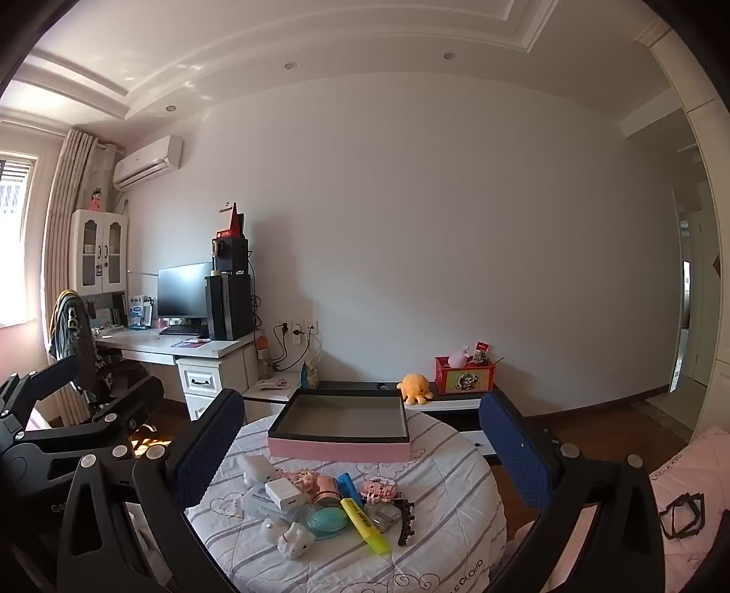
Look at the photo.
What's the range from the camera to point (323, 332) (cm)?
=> 173.8
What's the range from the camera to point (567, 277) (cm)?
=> 154.3
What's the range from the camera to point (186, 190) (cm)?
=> 174.5
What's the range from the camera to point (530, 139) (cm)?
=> 146.4
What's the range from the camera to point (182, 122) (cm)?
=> 169.1
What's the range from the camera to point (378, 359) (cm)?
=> 172.2
